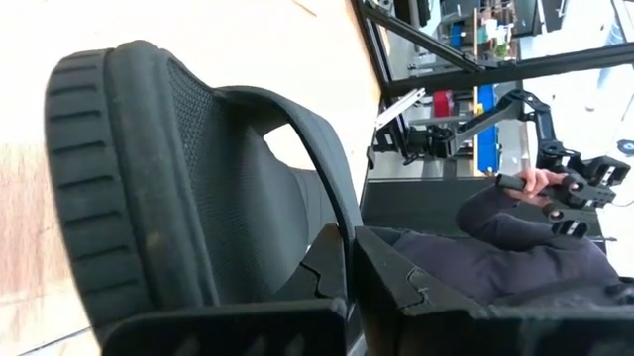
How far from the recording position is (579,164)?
0.713 metres

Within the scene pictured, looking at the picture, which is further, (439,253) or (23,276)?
(439,253)

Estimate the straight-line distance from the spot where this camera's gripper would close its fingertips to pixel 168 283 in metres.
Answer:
0.059

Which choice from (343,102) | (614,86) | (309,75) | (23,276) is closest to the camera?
(23,276)

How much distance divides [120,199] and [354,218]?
6.6 centimetres

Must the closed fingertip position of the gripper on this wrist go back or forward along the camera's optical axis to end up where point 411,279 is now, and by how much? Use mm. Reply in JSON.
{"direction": "back", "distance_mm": 41}

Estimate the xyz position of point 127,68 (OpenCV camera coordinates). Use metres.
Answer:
(-0.046, -0.027, 0.076)

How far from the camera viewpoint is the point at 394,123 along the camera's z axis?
90.9cm

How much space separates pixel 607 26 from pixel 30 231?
17.808ft

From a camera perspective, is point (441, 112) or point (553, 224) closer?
point (553, 224)

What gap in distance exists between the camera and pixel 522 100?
0.938m

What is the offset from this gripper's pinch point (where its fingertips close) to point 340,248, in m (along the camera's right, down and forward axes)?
(-0.005, -0.001, -0.023)

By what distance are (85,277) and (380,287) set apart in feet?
0.205

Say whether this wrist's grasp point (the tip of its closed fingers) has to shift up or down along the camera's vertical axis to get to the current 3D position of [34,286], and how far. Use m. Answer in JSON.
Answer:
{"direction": "down", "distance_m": 0.040}

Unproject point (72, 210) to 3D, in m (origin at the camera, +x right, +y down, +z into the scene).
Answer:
(-0.052, 0.006, 0.067)

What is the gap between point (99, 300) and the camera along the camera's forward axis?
2.59 inches

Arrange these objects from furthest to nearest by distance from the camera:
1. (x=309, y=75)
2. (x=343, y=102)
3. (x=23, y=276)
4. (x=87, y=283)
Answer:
(x=343, y=102), (x=309, y=75), (x=23, y=276), (x=87, y=283)

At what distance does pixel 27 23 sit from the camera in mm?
176

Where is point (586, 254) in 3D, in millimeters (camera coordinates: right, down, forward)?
(673, 185, 797)

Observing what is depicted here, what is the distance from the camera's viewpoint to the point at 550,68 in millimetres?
654

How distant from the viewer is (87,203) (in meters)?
0.068

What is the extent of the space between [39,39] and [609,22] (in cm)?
539.9

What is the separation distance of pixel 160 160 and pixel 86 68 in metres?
0.028

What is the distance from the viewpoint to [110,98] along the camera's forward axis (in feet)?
0.241

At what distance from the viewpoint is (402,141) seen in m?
0.983

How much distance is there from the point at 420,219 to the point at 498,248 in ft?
4.787

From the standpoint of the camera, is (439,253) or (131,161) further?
(439,253)
